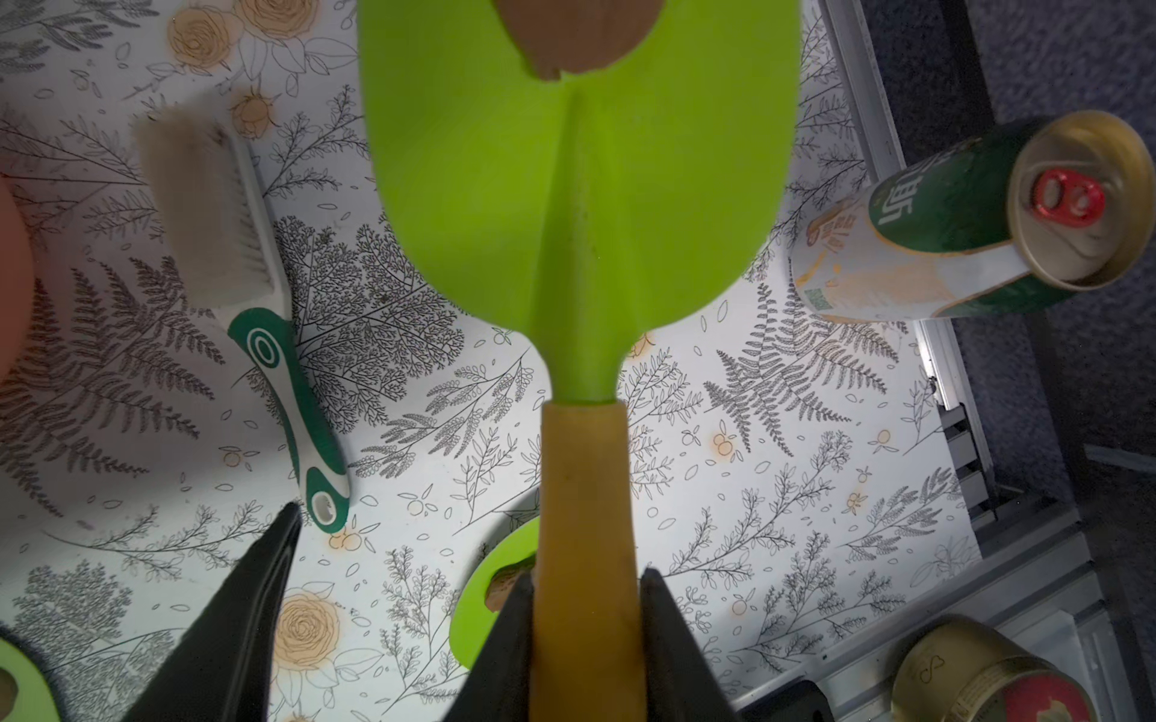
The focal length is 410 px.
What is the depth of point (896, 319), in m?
0.194
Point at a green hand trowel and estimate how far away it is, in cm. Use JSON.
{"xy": [536, 199], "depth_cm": 7.1}
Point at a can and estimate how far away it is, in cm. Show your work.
Position in the image: (1017, 219)
Edges: (947, 150), (1006, 312)
Size in the image = sqrt((1006 - 947)^2 + (312 - 150)^2) = 172 px
True size ≈ 6.0 cm
Distance = focal length * true size / size in the image = 410 * 6.0 / 172 = 14.3 cm
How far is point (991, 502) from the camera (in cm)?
27.9
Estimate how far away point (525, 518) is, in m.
0.229
